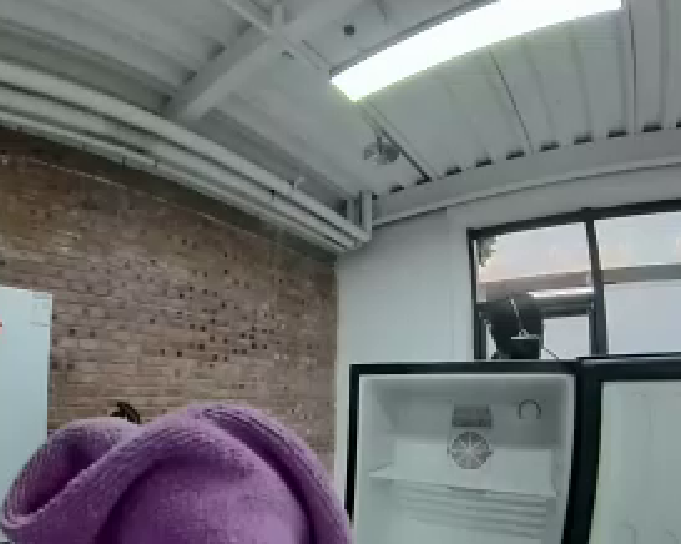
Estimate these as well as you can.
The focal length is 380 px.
Prompt: Can you tell me whether the spot at column 442, row 275 or the spot at column 387, row 525 is closer to the camera?
Response: spot at column 387, row 525

Prompt: Can you measure the spot at column 395, row 380 to the fridge at pixel column 465, row 482? (in metres) Just the number.
Response: 0.27

Prompt: Quick one: the spot at column 370, row 330 or the spot at column 395, row 380, which is farther out from the camera?
Response: spot at column 370, row 330

Prompt: checking depth order, the spot at column 432, row 525 or the spot at column 457, row 108 nearer the camera?
Response: spot at column 432, row 525

Prompt: In the actual world, the spot at column 457, row 108 is how far from the spot at column 442, row 275? (in metres) Just the number.
Response: 1.25

Prompt: What's the range from the camera to the fridge at pixel column 465, row 482? (in metres) Just the number.
Response: 0.72

Prompt: The spot at column 562, row 308 is how far from the camera? (in metres) Just the number.
Response: 2.76

